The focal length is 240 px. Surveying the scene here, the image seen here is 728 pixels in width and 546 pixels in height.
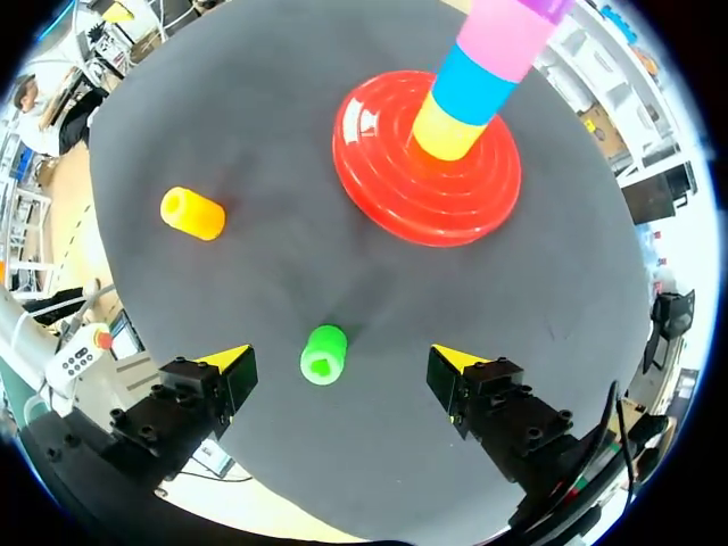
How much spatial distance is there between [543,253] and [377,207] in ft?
0.552

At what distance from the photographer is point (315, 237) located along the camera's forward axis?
178 mm

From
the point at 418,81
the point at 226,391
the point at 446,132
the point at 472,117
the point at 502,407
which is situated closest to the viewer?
the point at 502,407

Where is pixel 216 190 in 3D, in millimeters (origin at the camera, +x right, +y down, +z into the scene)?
(-118, -66, 181)

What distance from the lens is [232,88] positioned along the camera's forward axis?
188mm

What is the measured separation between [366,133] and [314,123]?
5.7 cm

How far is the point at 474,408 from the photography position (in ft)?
0.210

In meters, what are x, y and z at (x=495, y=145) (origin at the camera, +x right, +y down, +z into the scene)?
(0.124, -0.103, 0.159)

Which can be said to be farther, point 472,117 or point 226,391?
point 472,117

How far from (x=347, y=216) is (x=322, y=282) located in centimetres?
5.3

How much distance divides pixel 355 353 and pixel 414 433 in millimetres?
96

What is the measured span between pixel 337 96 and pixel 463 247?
178 mm

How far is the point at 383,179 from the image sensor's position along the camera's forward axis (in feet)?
0.515

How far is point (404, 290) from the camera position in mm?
175

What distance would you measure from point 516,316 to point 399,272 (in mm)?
117

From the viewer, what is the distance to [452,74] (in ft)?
0.287

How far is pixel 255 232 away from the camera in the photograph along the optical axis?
0.179 m

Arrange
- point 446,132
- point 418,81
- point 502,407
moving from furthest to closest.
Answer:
point 418,81 → point 446,132 → point 502,407

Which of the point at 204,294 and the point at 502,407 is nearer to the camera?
the point at 502,407

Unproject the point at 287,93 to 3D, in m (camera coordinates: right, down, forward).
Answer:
(-0.062, -0.169, 0.186)

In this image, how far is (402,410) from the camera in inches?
6.64

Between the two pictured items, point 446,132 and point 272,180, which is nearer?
point 446,132

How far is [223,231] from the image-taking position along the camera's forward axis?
0.179 metres
